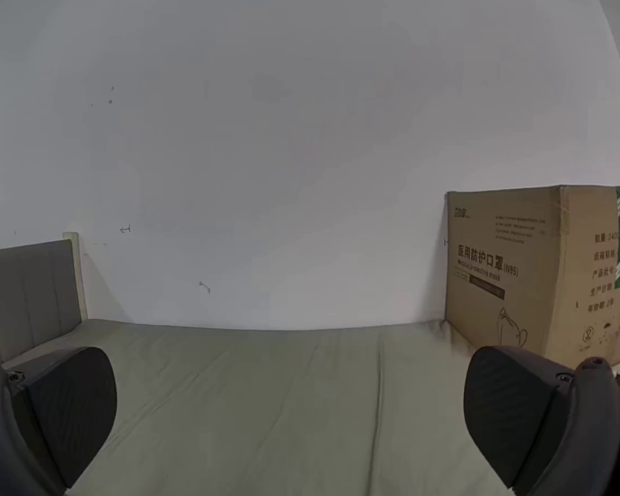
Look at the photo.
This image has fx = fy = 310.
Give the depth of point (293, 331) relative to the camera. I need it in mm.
1154 millimeters, roughly.
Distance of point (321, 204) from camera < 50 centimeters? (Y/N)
N
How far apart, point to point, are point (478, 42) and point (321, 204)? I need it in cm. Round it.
Around 99 centimeters.
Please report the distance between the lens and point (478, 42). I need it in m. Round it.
The camera is 1.02 meters from point (478, 42).
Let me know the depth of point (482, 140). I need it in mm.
Roughly 1097 millimeters.
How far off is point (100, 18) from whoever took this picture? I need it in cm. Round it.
Its depth is about 98 centimeters.
